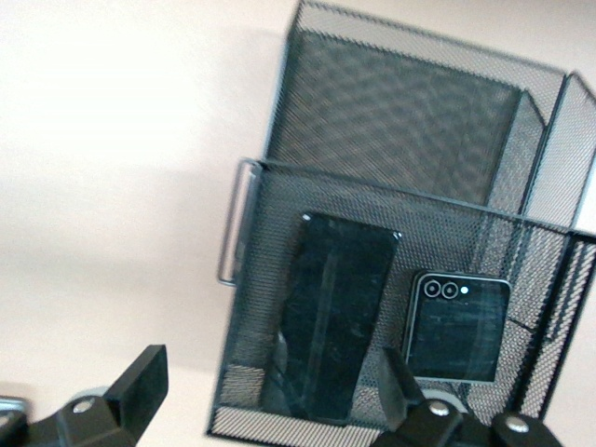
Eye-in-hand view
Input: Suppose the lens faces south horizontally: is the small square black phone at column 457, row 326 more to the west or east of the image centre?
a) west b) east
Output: a
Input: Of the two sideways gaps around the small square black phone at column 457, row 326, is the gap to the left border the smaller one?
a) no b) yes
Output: a
